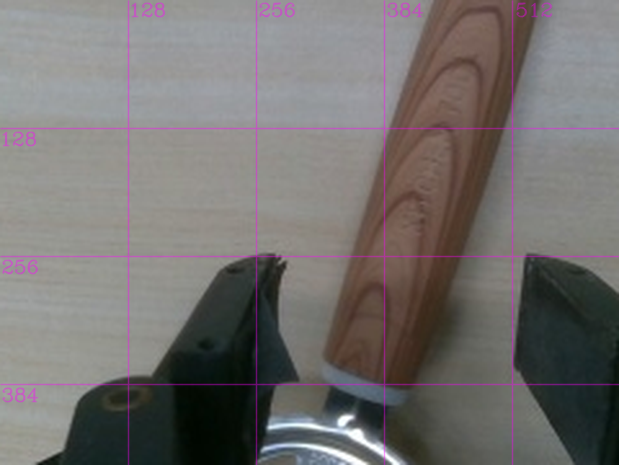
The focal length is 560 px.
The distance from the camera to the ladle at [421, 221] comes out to 12.5 centimeters.
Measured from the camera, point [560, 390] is 8.3 centimeters away.
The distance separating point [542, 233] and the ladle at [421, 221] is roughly 3.4 centimeters.
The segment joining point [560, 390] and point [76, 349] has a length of 13.0 centimeters.
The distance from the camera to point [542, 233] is 13.5 centimeters.
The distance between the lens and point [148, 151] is 15.5 centimeters.
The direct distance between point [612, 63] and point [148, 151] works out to 12.0 centimeters.
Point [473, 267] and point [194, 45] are 9.3 centimeters apart.
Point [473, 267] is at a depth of 13.8 centimeters.
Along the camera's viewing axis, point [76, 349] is 16.1 centimeters out.
